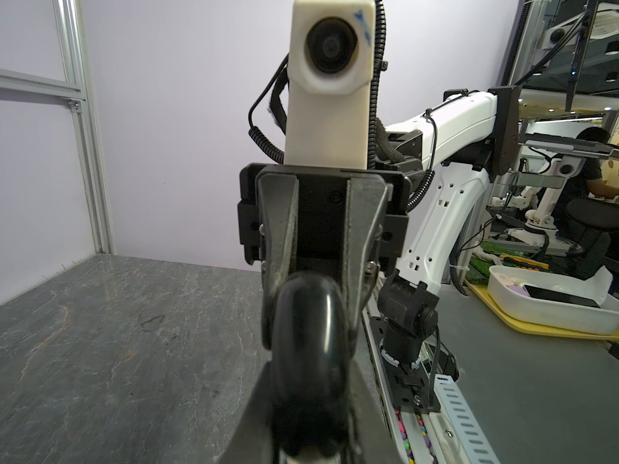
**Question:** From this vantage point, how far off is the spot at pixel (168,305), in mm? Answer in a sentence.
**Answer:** Seen from the camera, the spot at pixel (168,305) lies at a depth of 541 millimeters.

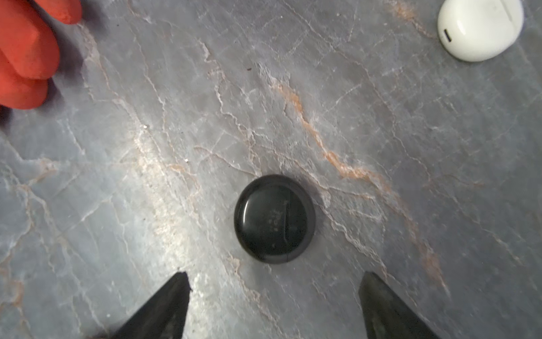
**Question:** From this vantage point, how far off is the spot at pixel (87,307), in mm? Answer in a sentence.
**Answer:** Seen from the camera, the spot at pixel (87,307) lies at a depth of 146 millimeters.

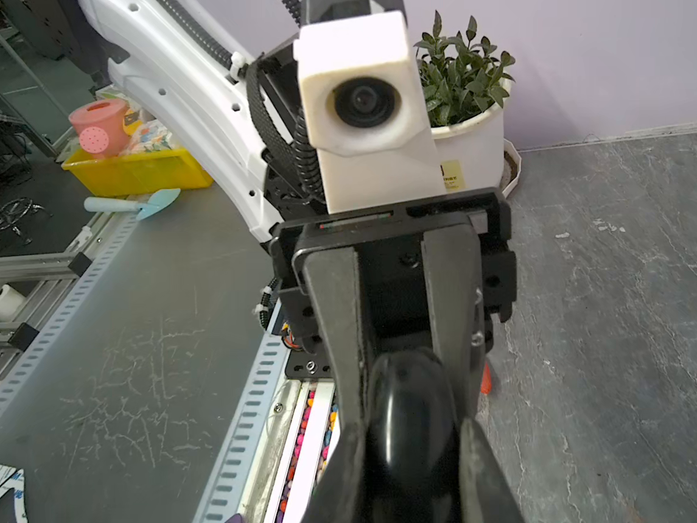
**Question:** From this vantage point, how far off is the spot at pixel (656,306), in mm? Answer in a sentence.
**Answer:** Seen from the camera, the spot at pixel (656,306) lies at a depth of 389 millimeters.

